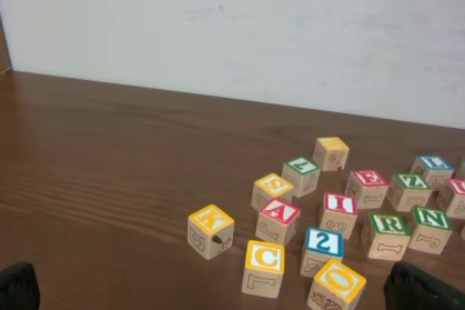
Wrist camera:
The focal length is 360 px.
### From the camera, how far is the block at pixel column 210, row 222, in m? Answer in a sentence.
The block at pixel column 210, row 222 lies at roughly 0.309 meters from the camera.

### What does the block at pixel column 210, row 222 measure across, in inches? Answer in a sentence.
Measured across, the block at pixel column 210, row 222 comes to 1.7 inches.

